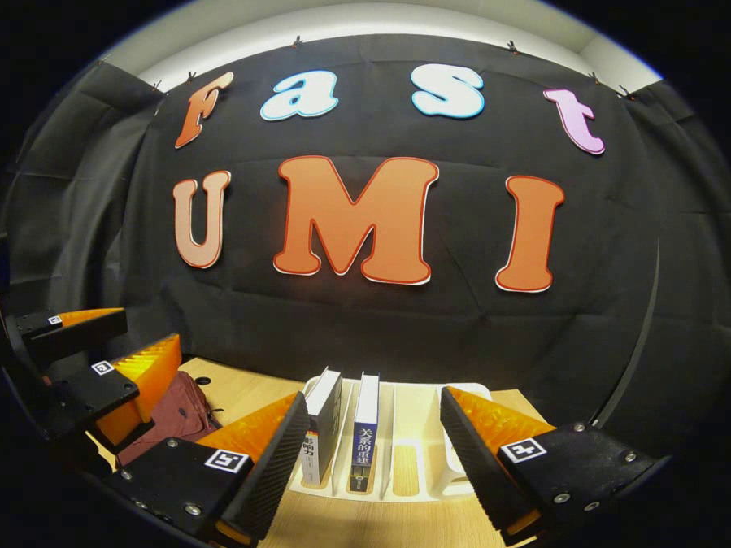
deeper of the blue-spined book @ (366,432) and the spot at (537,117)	The spot at (537,117).
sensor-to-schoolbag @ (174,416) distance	344 millimeters.
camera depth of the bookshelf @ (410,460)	407 millimeters.
